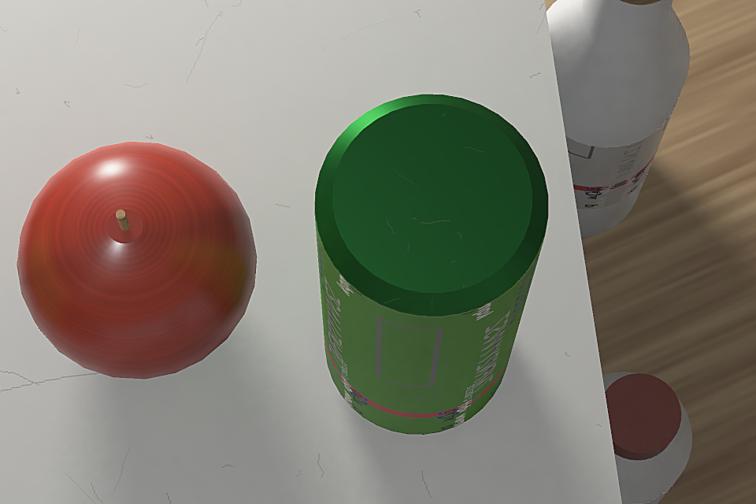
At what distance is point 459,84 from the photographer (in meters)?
0.587

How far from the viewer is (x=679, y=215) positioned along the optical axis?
86.8 cm

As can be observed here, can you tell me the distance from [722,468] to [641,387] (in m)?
0.139

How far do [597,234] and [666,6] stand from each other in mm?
202

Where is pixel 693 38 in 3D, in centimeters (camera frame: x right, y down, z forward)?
(14.6, -9.9, 89.4)

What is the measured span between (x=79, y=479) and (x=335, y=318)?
0.114m

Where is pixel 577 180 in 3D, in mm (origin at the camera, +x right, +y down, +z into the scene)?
(82, -29, 794)

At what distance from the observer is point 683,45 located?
0.730 m

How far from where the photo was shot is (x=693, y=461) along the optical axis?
834 mm

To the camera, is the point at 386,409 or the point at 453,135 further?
the point at 386,409

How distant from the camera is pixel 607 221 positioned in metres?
0.850

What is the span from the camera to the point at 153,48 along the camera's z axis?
58.9cm

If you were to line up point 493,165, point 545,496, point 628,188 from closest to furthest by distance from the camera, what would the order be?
1. point 493,165
2. point 545,496
3. point 628,188

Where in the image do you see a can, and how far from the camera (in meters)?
(426, 257), 0.430 meters

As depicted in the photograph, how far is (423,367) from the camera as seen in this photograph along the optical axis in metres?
0.475

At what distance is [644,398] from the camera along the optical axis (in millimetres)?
711

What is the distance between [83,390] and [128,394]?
0.013 metres

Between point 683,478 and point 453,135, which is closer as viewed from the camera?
point 453,135
